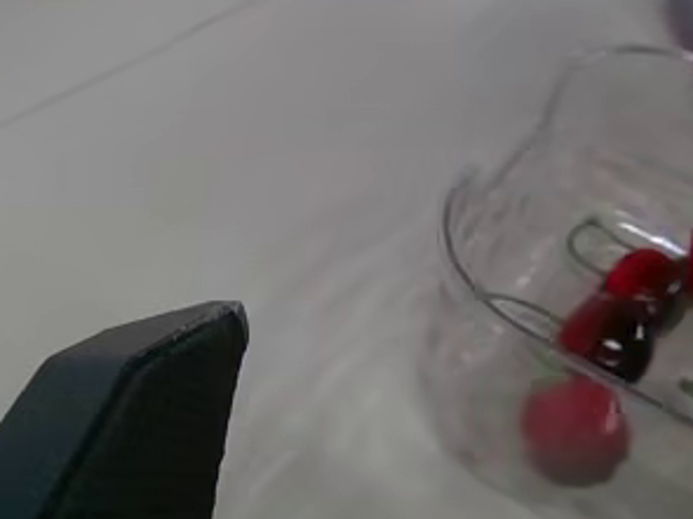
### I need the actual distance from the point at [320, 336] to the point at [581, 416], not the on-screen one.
roughly 8.4 cm

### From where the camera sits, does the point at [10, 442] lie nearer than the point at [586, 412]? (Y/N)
Y

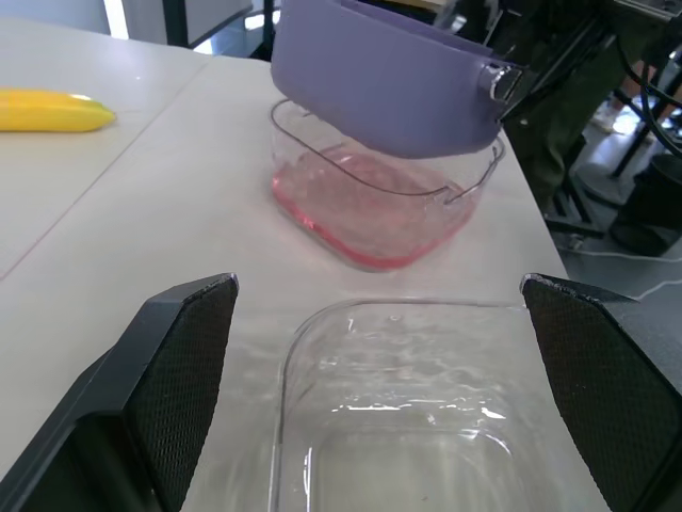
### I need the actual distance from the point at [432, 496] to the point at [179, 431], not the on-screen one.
roughly 16.7 cm

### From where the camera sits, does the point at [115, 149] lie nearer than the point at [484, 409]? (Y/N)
N

